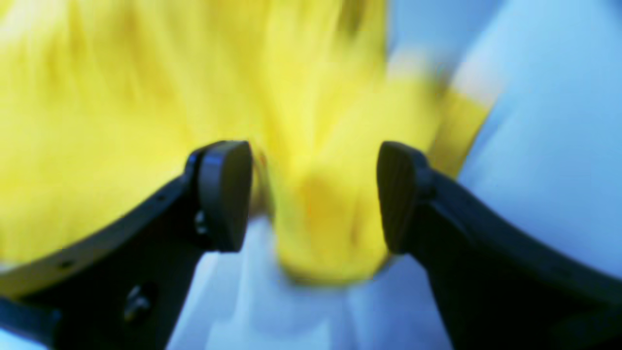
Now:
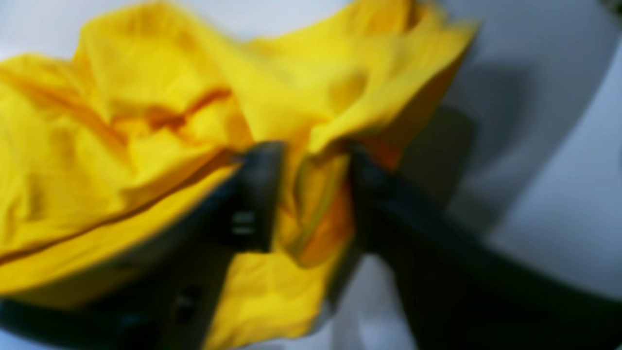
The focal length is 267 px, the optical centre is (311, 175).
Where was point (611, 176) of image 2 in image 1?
out of view
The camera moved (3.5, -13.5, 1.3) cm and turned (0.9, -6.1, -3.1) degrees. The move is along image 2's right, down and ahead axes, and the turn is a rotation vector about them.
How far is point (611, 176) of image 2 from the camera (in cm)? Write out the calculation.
Same point in image 1: out of view, so can't triangulate
Estimated depth ≈ 15.0 cm
